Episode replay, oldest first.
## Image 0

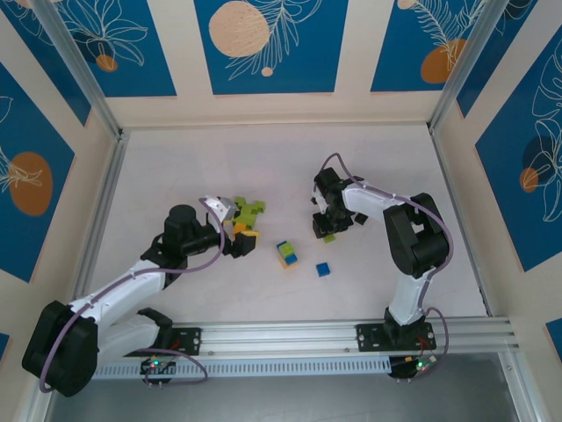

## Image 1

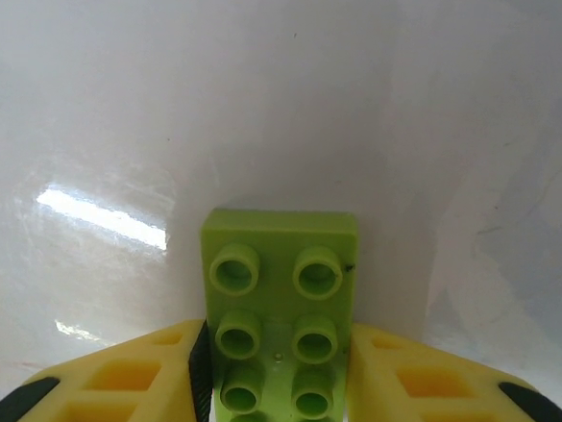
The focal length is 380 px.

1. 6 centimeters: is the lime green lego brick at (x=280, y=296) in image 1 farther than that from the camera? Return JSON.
{"answer": true}
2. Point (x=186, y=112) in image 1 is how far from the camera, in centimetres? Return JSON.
{"answer_cm": 7.5}
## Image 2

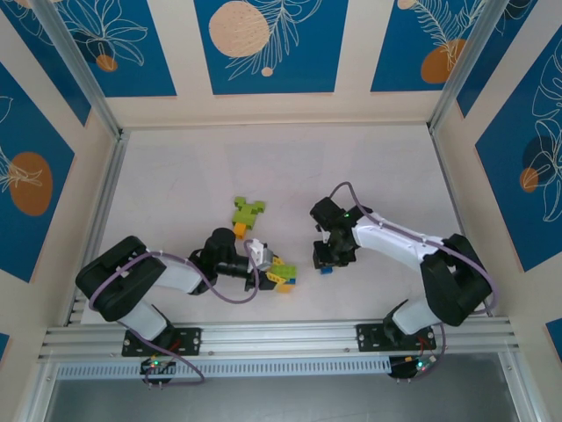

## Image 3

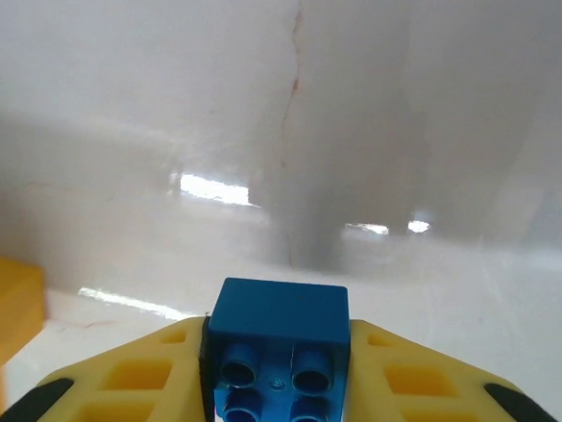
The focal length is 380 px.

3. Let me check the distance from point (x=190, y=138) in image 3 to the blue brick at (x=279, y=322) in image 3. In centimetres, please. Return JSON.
{"answer_cm": 6.3}
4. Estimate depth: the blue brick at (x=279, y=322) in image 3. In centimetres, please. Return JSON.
{"answer_cm": 8.4}
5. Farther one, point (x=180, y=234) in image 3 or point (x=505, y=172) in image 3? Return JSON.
{"answer": "point (x=180, y=234) in image 3"}
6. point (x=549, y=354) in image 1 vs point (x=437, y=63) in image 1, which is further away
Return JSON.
{"answer": "point (x=549, y=354) in image 1"}
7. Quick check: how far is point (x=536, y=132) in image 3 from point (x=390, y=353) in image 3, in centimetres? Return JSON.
{"answer_cm": 7.1}
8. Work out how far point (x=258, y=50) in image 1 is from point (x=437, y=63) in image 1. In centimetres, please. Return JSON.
{"answer_cm": 3.3}
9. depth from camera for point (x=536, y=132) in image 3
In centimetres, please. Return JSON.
{"answer_cm": 9.9}
